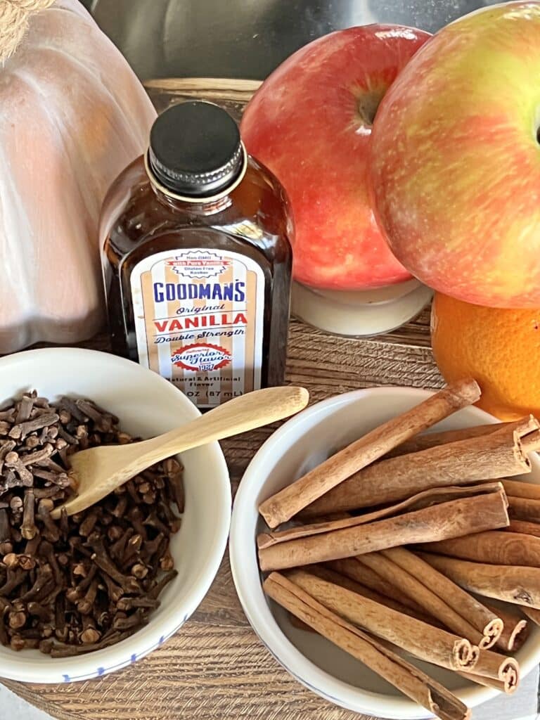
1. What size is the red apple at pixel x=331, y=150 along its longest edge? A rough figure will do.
8 centimetres
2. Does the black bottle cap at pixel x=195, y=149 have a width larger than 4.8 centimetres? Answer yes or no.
No
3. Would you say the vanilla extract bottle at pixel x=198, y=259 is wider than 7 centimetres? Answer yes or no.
No
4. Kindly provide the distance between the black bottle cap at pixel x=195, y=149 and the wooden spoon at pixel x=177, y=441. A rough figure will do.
8 centimetres
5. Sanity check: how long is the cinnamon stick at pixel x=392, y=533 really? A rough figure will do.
7 centimetres
